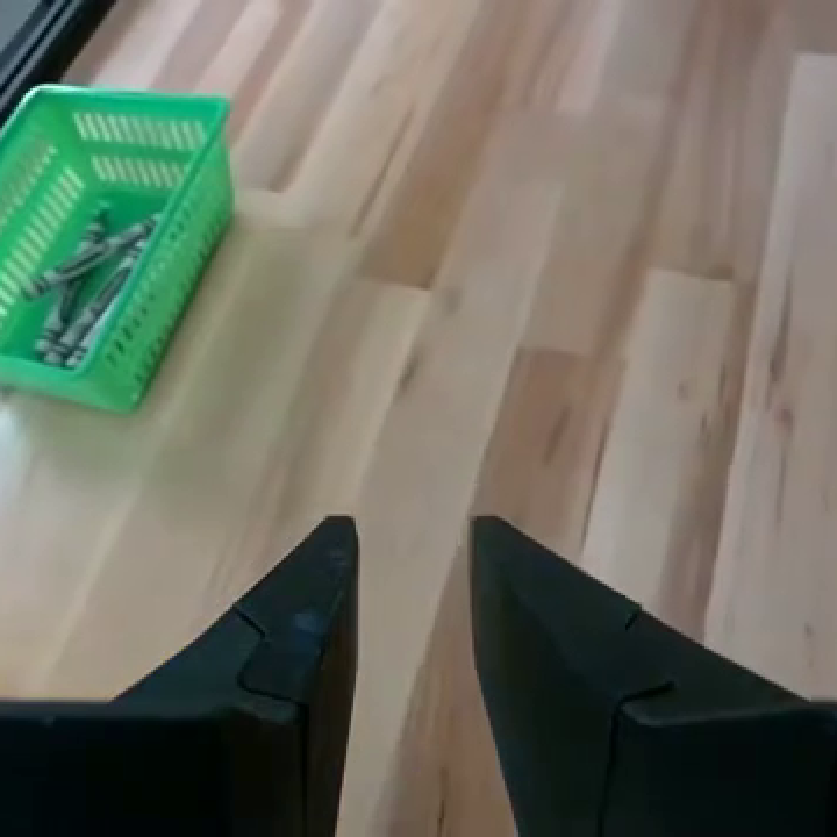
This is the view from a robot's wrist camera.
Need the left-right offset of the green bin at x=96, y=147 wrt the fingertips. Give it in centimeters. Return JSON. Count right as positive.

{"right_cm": -14.2}

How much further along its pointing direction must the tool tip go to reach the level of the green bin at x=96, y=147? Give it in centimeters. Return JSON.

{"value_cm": 31.3}

